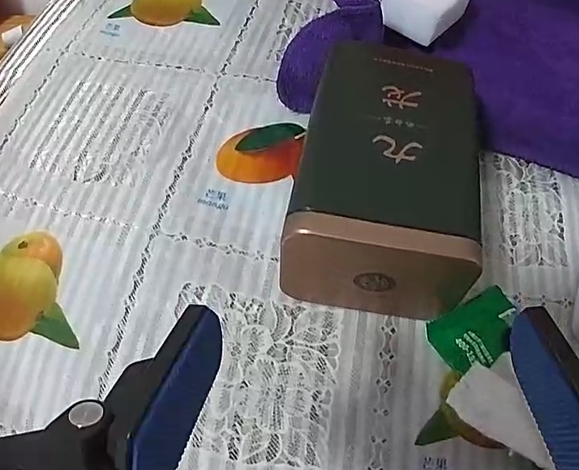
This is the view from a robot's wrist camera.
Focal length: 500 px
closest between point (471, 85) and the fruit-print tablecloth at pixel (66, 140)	Point (471, 85)
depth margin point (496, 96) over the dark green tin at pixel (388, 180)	2.5 in
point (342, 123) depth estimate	8.4 in
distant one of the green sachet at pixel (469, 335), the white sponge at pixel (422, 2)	The white sponge
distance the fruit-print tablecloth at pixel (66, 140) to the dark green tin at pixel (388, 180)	7.9 in
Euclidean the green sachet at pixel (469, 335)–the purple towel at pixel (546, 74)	9.0 in
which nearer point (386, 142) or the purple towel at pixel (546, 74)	Point (386, 142)
